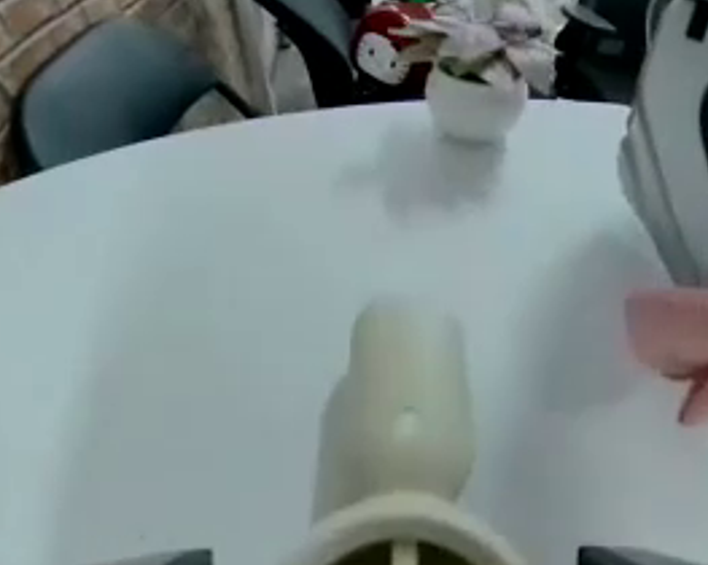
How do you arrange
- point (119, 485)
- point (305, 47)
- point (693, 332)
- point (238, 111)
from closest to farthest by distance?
point (693, 332), point (119, 485), point (238, 111), point (305, 47)

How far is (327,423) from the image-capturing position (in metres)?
0.145

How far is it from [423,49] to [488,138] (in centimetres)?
6.9

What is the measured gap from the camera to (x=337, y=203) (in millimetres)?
225

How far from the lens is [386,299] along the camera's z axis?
0.180 metres

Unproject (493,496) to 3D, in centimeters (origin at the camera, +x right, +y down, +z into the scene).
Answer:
(4.8, 7.4, 12.1)

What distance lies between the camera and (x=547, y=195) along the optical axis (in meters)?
0.217

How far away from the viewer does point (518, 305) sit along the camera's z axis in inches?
6.73

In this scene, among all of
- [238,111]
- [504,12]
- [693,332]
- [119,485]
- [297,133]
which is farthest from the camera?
[238,111]

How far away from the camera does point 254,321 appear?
18.0cm

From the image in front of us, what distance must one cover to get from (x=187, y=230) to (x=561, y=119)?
0.858ft

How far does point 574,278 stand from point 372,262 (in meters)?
0.098

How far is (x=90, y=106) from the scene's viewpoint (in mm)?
432

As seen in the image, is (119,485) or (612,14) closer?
(119,485)

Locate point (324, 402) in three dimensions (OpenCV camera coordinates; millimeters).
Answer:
(-12, 46, 151)

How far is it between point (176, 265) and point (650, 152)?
0.213 metres

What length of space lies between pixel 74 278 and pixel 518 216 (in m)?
0.248

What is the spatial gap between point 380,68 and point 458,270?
36.28 inches

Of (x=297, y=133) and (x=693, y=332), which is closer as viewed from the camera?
(x=693, y=332)

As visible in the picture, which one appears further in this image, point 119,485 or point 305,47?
point 305,47

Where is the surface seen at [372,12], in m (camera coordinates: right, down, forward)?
(0.033, -0.659, 0.919)

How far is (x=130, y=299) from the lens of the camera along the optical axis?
0.197 m

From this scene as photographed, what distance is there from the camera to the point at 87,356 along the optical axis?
17.8 centimetres
